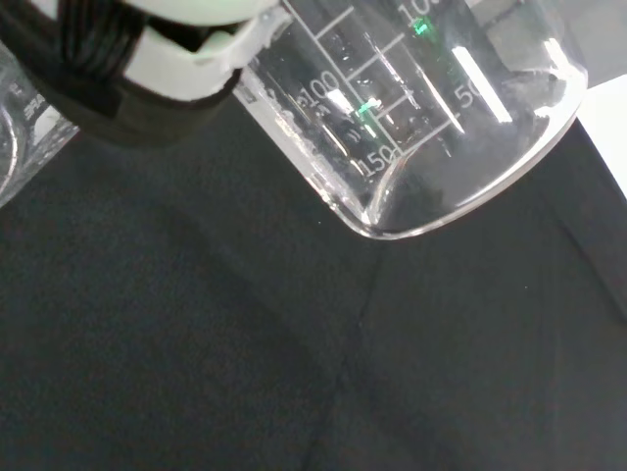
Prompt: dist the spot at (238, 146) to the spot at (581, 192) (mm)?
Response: 491 mm

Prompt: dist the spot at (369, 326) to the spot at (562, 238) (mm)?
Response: 375 mm

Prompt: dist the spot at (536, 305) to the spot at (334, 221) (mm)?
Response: 254 mm

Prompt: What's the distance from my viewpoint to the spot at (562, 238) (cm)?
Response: 62.9 cm

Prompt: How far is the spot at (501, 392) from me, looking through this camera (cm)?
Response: 41.7 cm

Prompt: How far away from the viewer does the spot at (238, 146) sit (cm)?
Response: 30.9 cm

